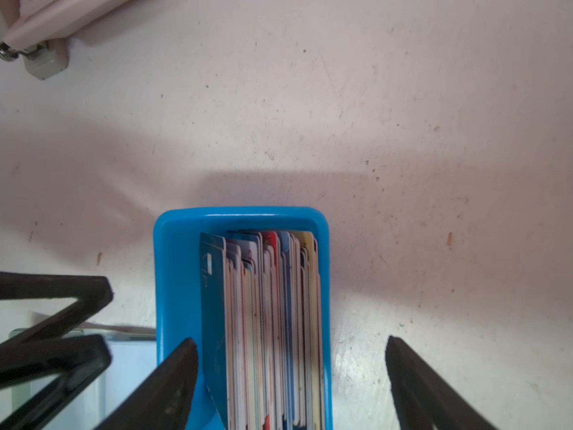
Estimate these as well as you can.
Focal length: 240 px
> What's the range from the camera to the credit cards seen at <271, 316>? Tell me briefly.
I'd estimate 11.7 cm.
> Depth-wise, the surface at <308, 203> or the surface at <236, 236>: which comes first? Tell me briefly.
The surface at <236, 236> is closest.
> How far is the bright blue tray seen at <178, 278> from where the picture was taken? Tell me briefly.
Around 13.9 cm.
